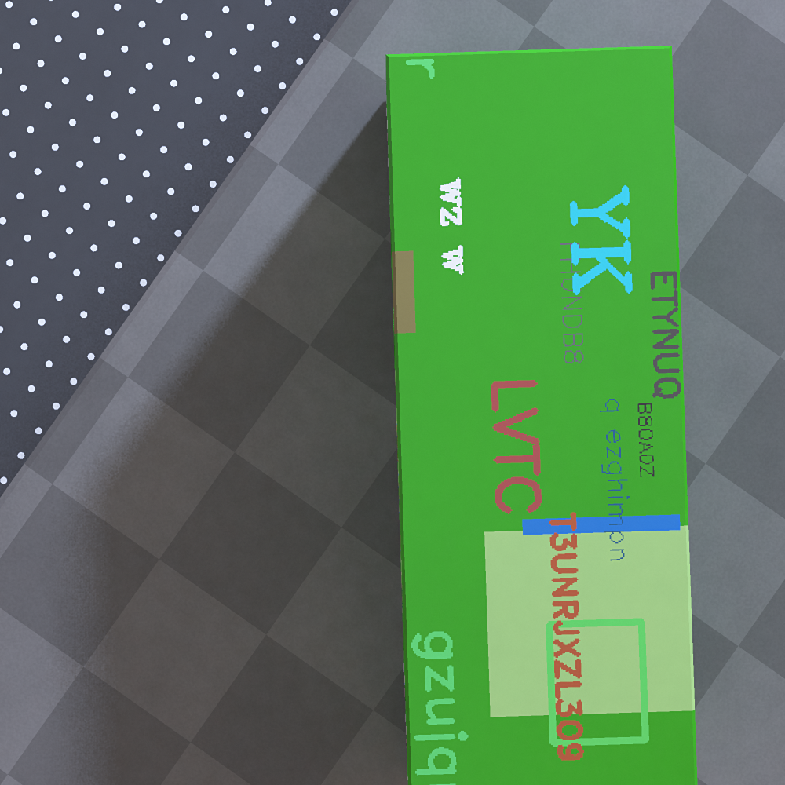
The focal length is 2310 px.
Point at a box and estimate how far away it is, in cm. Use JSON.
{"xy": [540, 418], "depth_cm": 57.5}
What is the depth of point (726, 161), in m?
0.65
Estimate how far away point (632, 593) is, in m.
0.57
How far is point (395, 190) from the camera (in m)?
0.58
